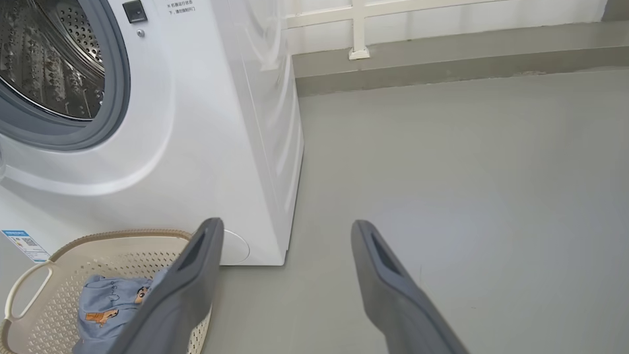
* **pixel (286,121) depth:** 0.64 m.
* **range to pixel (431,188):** 0.72 m.
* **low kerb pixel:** (482,63)
